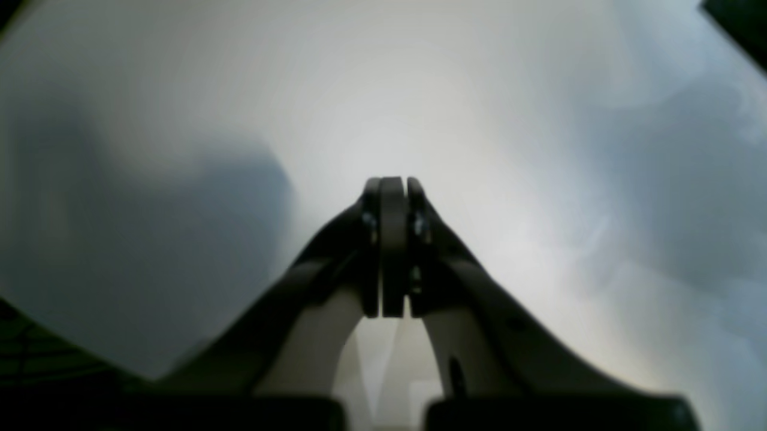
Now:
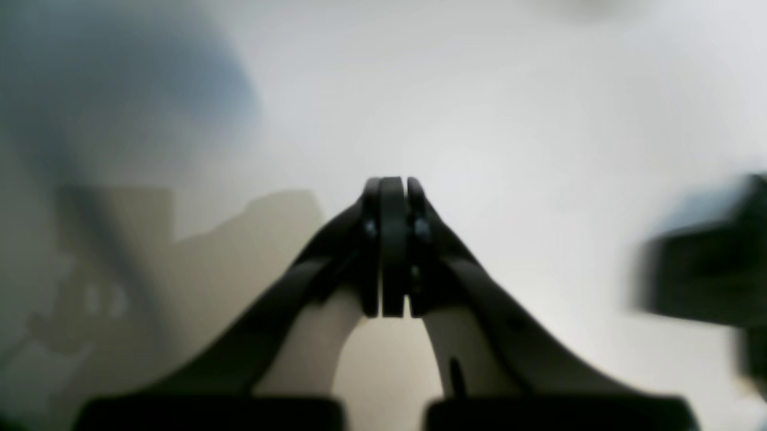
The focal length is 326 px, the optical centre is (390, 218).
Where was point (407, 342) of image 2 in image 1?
[536, 198]
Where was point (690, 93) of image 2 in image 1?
out of view
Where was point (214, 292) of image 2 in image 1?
[341, 166]
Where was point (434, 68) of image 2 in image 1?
out of view
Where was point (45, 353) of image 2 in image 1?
[202, 232]
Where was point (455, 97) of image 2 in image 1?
out of view
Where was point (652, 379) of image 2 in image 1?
out of view
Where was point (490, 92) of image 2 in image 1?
out of view
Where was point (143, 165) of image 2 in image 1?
[286, 77]
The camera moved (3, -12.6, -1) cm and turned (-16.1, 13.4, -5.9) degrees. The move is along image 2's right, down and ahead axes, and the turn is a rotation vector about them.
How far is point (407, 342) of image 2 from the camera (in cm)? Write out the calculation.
Same point in image 1: (536, 198)
Lens distortion: small
Without the rotation = (536, 198) rotated by (16.1, -13.4, 5.9) degrees = (462, 118)
Parallax in y = 118 - 342 = -224 px
Pixels from centre = 118 - 218 = -100 px
Depth = (focal length × move down - pixels from centre × move ahead) / parallax = (326 × (-12.6) - (-100) × (-1)) / (-224) = (-4107.6 - 100) / (-224) = -4207.6 / (-224) = 18.8 cm
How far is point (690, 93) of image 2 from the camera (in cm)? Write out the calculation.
Same point in image 1: out of view, so can't triangulate
Depth ≈ 20.6 cm
